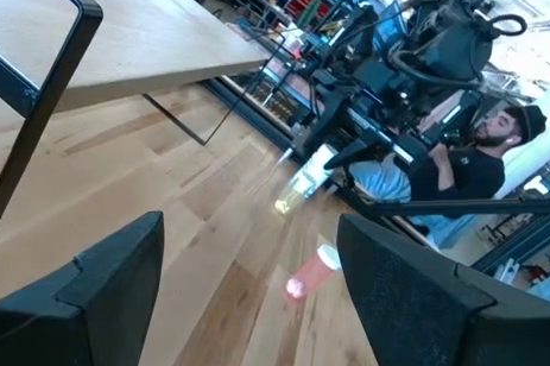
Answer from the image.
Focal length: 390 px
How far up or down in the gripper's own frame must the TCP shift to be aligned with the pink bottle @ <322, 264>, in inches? Down 6.3 in
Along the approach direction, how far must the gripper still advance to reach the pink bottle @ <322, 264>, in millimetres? 218 mm
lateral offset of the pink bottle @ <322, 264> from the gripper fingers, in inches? Right 3.3 in
